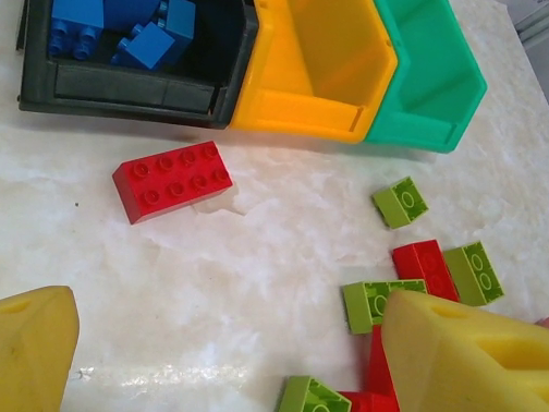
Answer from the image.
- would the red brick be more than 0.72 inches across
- Yes.
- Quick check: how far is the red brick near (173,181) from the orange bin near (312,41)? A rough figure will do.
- ~8 inches.
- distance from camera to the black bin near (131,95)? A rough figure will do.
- ~9 inches.
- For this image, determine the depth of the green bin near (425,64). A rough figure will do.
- ~16 inches.
